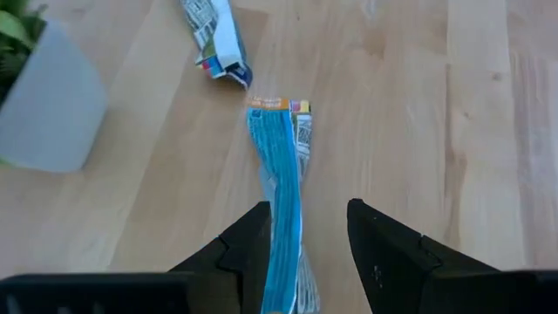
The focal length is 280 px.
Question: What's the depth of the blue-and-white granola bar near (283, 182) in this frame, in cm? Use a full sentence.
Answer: In camera coordinates, the blue-and-white granola bar near (283, 182) has a depth of 15.2 cm.

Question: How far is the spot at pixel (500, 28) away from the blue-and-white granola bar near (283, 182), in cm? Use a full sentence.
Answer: The actual distance between the spot at pixel (500, 28) and the blue-and-white granola bar near (283, 182) is close to 22.1 cm.

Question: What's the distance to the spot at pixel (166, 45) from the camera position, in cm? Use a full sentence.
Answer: The depth of the spot at pixel (166, 45) is 21.0 cm.

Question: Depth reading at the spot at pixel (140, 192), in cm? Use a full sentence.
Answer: Seen from the camera, the spot at pixel (140, 192) lies at a depth of 17.2 cm.

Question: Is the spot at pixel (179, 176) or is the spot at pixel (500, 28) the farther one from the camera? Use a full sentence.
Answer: Of the spot at pixel (179, 176) and the spot at pixel (500, 28), the one with the larger depth is the spot at pixel (500, 28).

